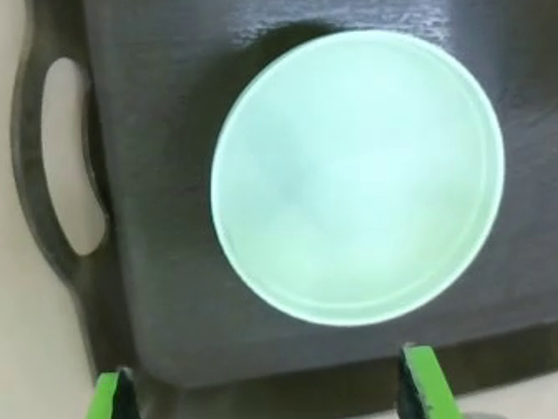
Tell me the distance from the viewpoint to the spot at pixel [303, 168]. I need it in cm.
25.8 cm

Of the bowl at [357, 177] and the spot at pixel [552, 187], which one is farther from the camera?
the spot at pixel [552, 187]

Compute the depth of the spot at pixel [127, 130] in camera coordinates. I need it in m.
0.250 m

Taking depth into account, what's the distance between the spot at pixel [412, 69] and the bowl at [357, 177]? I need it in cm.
5.3 cm

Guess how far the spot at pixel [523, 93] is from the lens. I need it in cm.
30.1 cm

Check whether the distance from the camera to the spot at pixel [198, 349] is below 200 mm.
no

